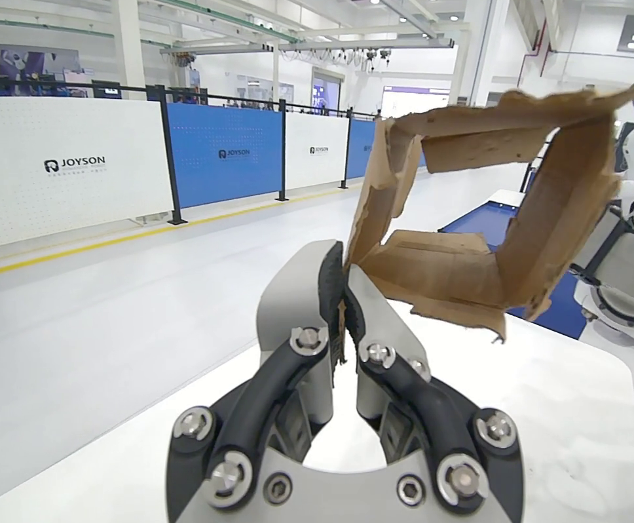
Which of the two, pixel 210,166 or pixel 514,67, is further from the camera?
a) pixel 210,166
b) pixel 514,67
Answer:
b
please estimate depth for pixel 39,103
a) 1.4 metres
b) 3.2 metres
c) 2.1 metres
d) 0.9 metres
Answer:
c
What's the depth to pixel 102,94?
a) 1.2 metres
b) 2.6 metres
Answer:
b
